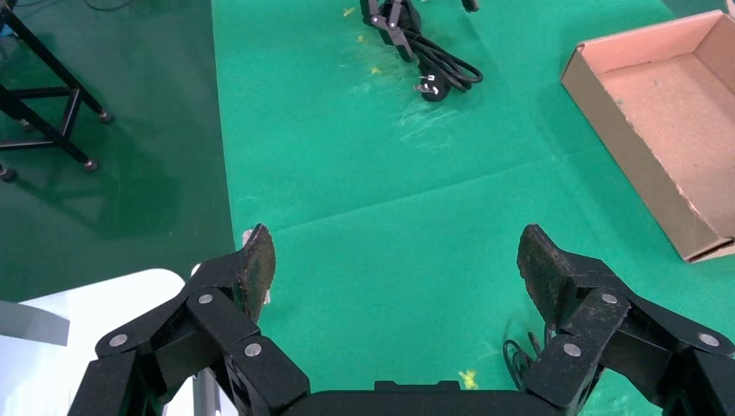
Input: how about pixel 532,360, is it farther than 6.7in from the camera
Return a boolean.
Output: True
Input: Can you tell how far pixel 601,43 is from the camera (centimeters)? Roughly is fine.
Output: 40
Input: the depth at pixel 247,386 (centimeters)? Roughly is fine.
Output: 7
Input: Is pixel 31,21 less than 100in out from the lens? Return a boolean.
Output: True
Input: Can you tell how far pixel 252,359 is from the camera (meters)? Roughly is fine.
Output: 0.08
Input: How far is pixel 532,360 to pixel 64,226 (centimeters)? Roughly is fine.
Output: 149
